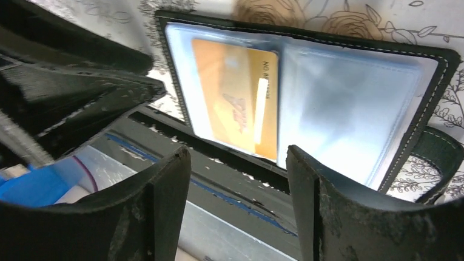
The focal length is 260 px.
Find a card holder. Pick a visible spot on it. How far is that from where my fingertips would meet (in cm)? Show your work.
Where the fingertips would meet: pixel (238, 150), depth: about 14.9 cm
Card holder: pixel (359, 88), depth: about 12.8 cm
Ahead = object depth - fingertip depth = 12.8 - 14.9 = -2.1 cm
Right of the fingertips: about 5.9 cm
Down from the fingertips: about -3.3 cm
Straight-line distance = sqrt(ahead^2 + right^2 + down^2) = sqrt((-2.1)^2 + 5.9^2 + (-3.3)^2) = 7.1 cm
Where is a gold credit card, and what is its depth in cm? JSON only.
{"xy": [238, 69], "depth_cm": 15.1}
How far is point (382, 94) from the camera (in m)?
0.125
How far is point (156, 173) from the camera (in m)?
0.099
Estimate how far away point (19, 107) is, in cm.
13.0
